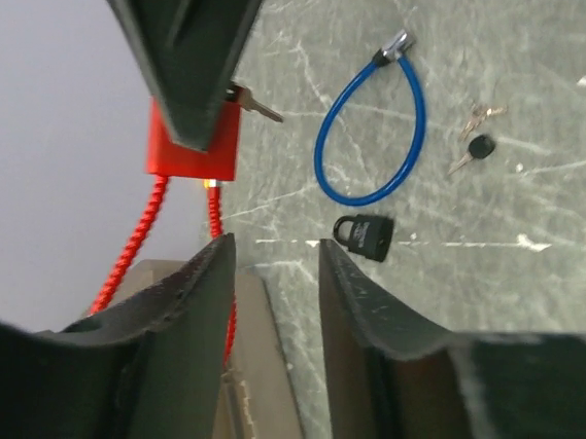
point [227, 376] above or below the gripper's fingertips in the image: below
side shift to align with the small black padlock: 3.7 inches to the right
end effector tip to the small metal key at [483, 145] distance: 16.9 inches
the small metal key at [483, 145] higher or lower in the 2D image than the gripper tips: higher
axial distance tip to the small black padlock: 8.8 inches
